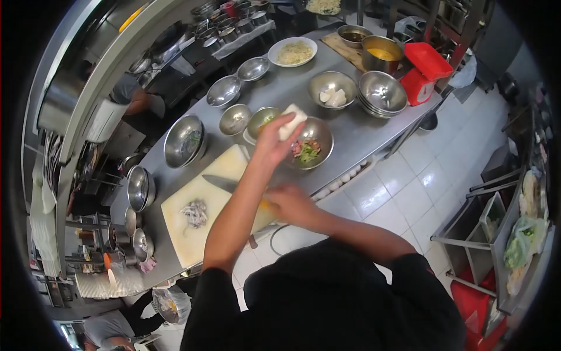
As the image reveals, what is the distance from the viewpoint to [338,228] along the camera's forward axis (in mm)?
336

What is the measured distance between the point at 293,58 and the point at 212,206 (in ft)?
2.162

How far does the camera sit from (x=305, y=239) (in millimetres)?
1167

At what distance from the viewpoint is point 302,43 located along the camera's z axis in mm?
618

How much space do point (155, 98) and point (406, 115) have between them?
1434 millimetres

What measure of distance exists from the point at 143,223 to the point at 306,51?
1109 millimetres

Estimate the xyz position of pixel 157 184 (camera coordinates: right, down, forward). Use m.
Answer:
(-0.622, 0.030, 0.707)

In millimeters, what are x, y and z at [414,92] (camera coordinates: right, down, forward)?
(463, -308, 467)

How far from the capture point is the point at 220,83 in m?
0.660

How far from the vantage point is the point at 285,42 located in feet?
2.111

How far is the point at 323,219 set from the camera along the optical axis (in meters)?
0.353

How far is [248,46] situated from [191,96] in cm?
85.1

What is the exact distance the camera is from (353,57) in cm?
59.8

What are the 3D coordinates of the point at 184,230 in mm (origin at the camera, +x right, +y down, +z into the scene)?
(-386, 199, 583)

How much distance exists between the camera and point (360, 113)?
56.3 cm

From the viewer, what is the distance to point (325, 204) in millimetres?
1382

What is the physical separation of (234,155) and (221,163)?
0.061 meters

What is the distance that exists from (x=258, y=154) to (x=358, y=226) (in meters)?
0.249
